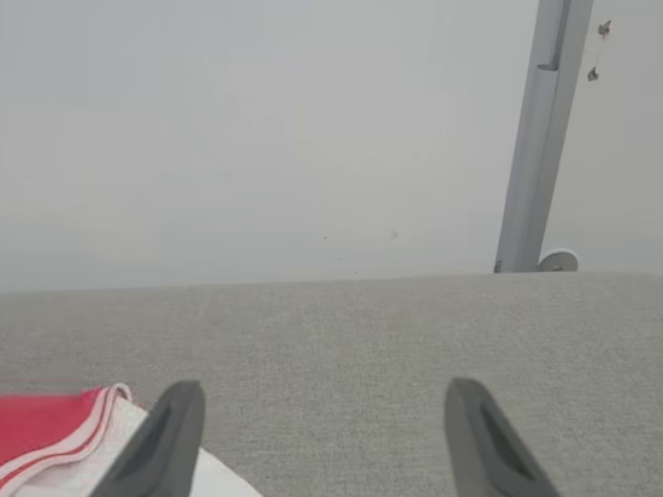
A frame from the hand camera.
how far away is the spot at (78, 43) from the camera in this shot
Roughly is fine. 47 cm
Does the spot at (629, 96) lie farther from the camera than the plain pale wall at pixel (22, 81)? yes
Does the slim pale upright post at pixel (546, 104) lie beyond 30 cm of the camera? yes
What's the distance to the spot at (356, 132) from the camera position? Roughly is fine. 53 cm
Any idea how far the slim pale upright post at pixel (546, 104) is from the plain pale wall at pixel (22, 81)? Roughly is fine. 46 cm
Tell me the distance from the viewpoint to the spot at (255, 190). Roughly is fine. 55 cm
